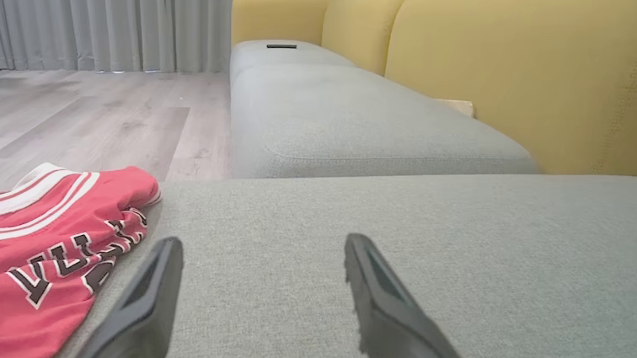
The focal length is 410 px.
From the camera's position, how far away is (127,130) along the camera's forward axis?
6.376 feet

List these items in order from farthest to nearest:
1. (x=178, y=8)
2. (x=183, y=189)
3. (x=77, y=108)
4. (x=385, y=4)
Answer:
(x=178, y=8), (x=77, y=108), (x=385, y=4), (x=183, y=189)

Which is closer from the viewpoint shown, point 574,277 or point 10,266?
point 10,266

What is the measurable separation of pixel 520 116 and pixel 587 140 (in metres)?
0.18

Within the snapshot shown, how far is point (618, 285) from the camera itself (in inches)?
13.93

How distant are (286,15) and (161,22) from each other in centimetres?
137.7

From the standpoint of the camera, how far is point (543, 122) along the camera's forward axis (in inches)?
36.38

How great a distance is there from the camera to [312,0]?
292.2 cm

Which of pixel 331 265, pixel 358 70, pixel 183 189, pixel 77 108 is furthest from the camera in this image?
pixel 77 108

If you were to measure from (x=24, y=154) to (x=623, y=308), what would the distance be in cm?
191.1

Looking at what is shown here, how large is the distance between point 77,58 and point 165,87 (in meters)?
1.24

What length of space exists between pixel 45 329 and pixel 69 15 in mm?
4082

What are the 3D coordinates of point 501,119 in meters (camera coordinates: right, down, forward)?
(0.432, -0.140, 1.055)

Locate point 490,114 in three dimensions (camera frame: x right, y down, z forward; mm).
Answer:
(425, -157, 1101)

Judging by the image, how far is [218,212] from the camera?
1.350 feet

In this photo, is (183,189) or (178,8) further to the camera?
(178,8)

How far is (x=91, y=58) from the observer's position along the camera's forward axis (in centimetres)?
358.7

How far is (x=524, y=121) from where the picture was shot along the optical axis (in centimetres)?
98.2

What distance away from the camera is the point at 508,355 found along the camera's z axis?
0.27 meters

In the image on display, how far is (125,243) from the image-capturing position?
1.059 ft

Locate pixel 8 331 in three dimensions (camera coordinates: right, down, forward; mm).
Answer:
(-190, 93, 219)

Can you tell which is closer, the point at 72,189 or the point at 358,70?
the point at 72,189

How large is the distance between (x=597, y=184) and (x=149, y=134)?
1.79 metres
